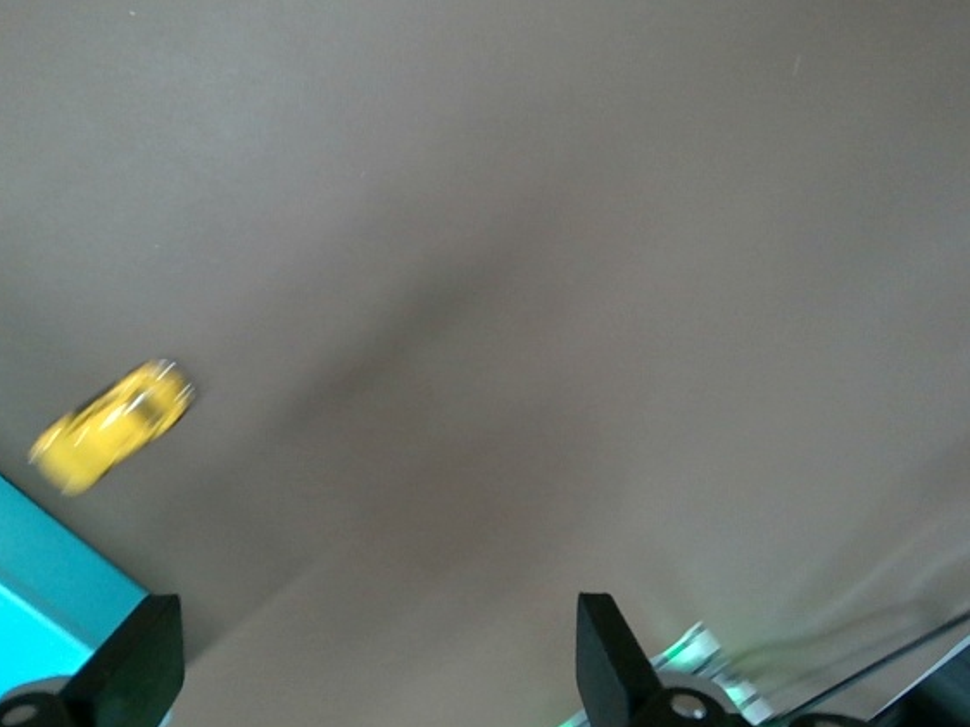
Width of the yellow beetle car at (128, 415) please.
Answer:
To fit around the yellow beetle car at (128, 415), the fingers should spread 4.6 centimetres.
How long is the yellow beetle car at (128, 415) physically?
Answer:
In real life, the yellow beetle car at (128, 415) is about 12.5 centimetres long.
